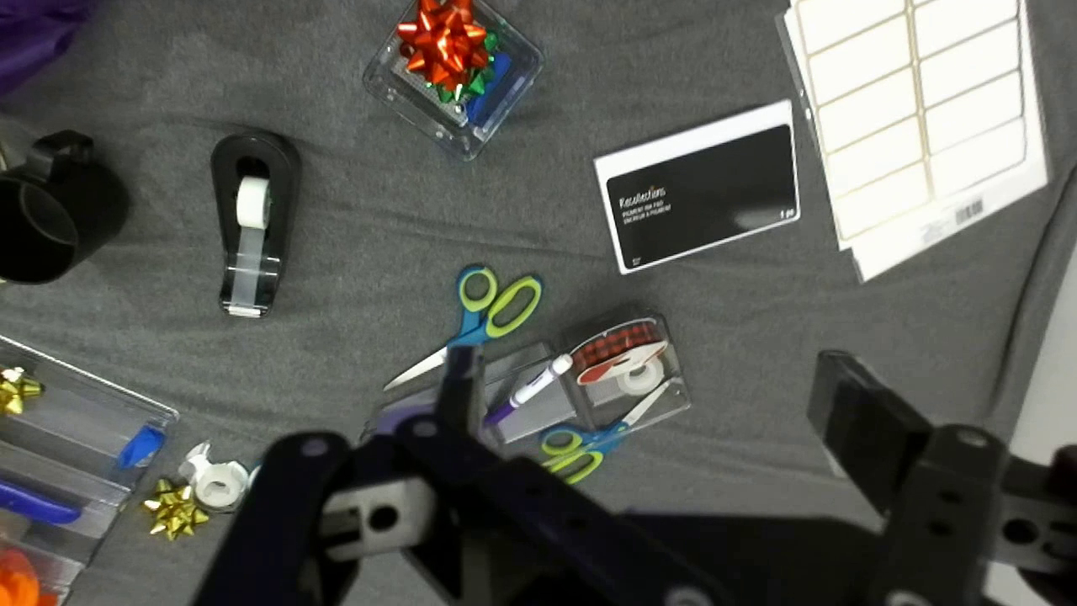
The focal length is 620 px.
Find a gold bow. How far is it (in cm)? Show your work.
Position in the image: (177, 514)
Edges: (167, 480), (181, 534)
Size in the image = √((181 - 167)² + (534 - 480)²) = 56 px
Real size ≈ 6.3 cm
Distance from the camera = focal length · real size / size in the image = 620 · 6.3 / 56 = 69.8 cm
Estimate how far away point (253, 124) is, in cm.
54.1
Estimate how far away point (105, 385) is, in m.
0.62
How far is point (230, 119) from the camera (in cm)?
53.6
